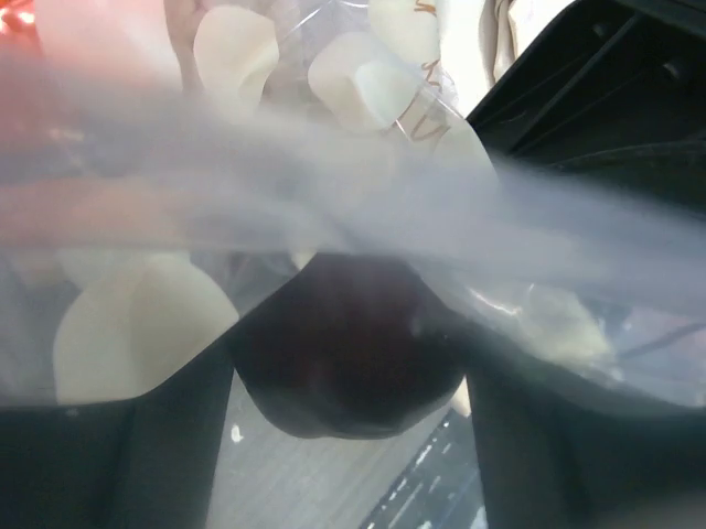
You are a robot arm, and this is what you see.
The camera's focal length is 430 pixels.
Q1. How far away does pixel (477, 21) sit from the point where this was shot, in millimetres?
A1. Estimated at 223 mm.

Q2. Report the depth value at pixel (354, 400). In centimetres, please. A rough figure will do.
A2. Roughly 10 cm.

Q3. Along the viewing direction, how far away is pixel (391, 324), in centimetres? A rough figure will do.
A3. Roughly 10 cm.

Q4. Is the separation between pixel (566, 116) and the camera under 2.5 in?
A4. no

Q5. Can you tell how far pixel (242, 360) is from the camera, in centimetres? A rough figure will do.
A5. Close to 12 cm.

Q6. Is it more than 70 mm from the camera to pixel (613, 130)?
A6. yes

